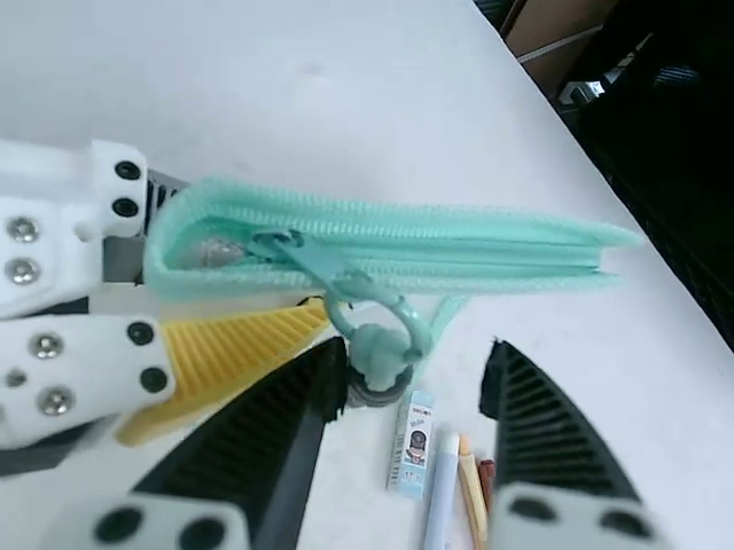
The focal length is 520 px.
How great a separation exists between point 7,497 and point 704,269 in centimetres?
65.9

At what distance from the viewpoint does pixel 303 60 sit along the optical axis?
42.3 cm

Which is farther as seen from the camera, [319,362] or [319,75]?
[319,75]

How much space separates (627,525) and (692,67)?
0.602 metres

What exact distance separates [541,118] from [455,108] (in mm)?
94

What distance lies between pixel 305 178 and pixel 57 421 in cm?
28.6

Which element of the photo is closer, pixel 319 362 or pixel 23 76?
pixel 319 362

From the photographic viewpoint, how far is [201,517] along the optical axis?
0.074m

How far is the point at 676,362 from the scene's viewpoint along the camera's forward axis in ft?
1.412

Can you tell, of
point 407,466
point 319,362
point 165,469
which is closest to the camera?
point 165,469

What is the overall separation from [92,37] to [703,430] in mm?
545

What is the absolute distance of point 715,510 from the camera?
383mm

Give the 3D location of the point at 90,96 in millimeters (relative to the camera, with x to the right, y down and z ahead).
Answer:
(-191, -119, 345)

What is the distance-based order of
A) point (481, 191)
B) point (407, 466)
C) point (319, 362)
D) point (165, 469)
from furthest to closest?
point (481, 191) > point (407, 466) > point (319, 362) > point (165, 469)

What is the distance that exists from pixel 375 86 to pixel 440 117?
63 millimetres

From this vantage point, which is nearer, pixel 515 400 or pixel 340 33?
pixel 515 400

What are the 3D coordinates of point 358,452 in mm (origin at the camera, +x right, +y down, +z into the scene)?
(-11, 105, 307)

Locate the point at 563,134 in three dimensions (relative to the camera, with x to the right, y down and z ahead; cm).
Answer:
(17.9, -13.5, 49.8)

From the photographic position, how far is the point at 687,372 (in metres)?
0.430

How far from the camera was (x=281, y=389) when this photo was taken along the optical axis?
0.111 meters

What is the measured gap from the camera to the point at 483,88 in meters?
0.485

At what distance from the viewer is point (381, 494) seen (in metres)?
0.302

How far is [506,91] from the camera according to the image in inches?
19.45
